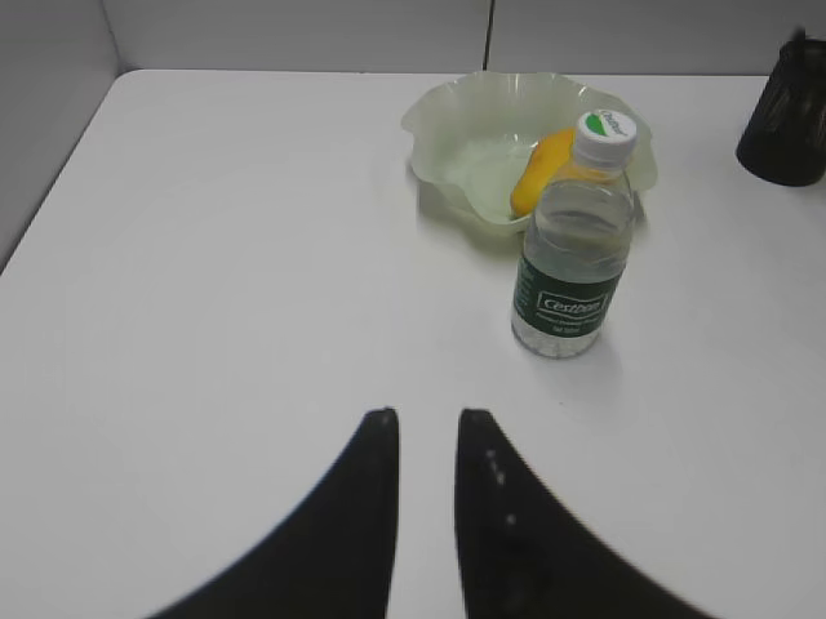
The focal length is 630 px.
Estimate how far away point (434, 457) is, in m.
0.38
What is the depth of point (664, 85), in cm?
69.7
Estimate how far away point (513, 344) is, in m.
0.44
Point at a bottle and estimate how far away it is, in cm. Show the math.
Pixel: (581, 228)
Opposite edges: (529, 221), (628, 246)
Size in pixels = √((628 − 529)² + (246 − 221)²) = 102 px
Real size ≈ 5.8 cm
Distance from the camera = focal length × real size ÷ size in pixels = 630 × 5.8 ÷ 102 = 35.8 cm
